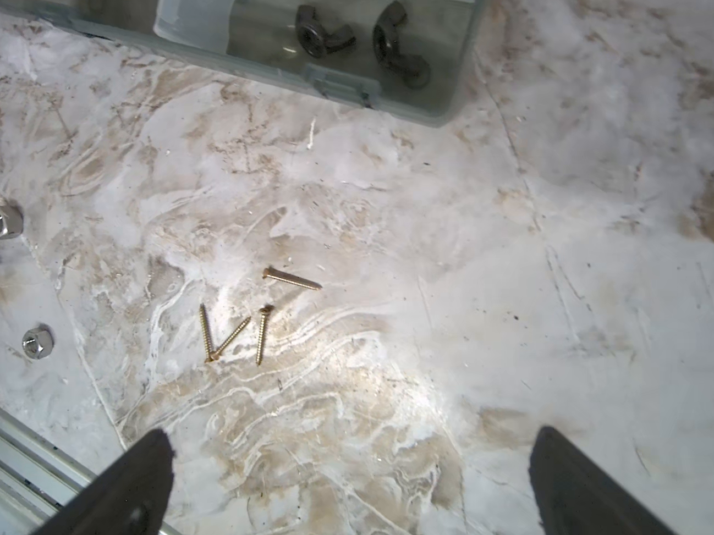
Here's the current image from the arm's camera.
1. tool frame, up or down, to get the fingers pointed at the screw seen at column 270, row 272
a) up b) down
b) down
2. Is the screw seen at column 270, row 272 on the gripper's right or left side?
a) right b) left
b) left
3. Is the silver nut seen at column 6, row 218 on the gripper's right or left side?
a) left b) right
a) left
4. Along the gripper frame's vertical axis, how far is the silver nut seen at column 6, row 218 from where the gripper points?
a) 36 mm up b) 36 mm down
b) 36 mm down
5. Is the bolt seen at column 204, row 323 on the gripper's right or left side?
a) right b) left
b) left
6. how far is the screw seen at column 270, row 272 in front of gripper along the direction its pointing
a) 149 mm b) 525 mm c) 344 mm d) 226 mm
a) 149 mm
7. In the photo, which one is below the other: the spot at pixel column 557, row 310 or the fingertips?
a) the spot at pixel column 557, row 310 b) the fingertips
b) the fingertips
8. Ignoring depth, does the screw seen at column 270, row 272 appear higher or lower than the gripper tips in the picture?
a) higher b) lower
a) higher
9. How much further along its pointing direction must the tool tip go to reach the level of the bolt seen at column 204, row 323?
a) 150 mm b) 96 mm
a) 150 mm
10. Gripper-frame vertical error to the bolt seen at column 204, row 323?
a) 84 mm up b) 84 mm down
b) 84 mm down
